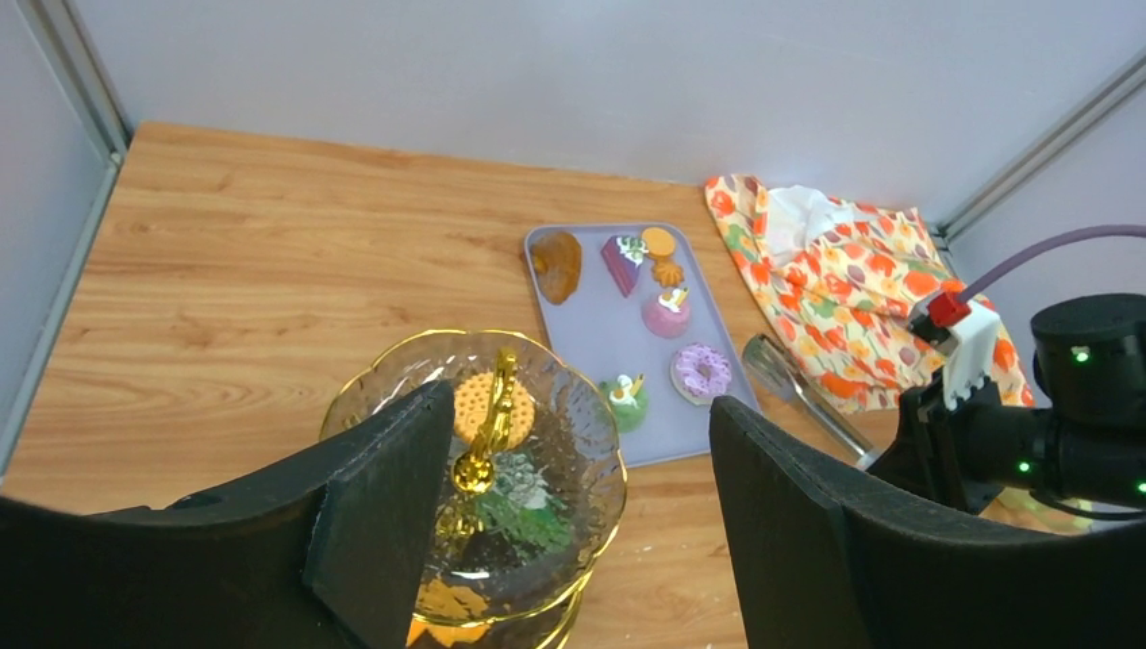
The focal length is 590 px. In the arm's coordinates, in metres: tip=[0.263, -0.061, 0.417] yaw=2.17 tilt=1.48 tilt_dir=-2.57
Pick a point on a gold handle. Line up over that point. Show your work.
Gold handle: at (491, 440)
Where the gripper would land: (493, 558)
Gap right in the picture ~ -0.008 m
Gap up in the picture ~ 0.062 m
Picture right, in the arm's axes = (cos(yaw), sin(yaw)) = (cos(2.17), sin(2.17)) = (-0.564, 0.826)
Picture up, in the arm's axes = (-sin(yaw), cos(yaw)) = (-0.826, -0.564)
Move = gap right * picture right + gap up * picture up = -0.008 * (-0.564, 0.826) + 0.062 * (-0.826, -0.564) = (-0.047, -0.042) m
Target = tip + move = (0.263, -0.061) + (-0.047, -0.042) = (0.216, -0.103) m
Distance to move = sqrt((-0.047)**2 + (-0.042)**2) = 0.063 m
Lined up already (within 0.02 m)? 0.063 >= 0.02, so no
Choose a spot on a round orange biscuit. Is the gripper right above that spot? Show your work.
Round orange biscuit: at (470, 395)
Where the gripper would land: (493, 558)
Gap right in the picture ~ -0.022 m
Gap up in the picture ~ 0.087 m
Picture right, in the arm's axes = (cos(yaw), sin(yaw)) = (cos(2.17), sin(2.17)) = (-0.564, 0.826)
Picture up, in the arm's axes = (-sin(yaw), cos(yaw)) = (-0.826, -0.564)
Move = gap right * picture right + gap up * picture up = -0.022 * (-0.564, 0.826) + 0.087 * (-0.826, -0.564) = (-0.059, -0.067) m
Target = tip + move = (0.263, -0.061) + (-0.059, -0.067) = (0.204, -0.128) m
Distance to move = sqrt((-0.059)**2 + (-0.067)**2) = 0.089 m
Lined up (within 0.02 m)? 0.089 >= 0.02, so no
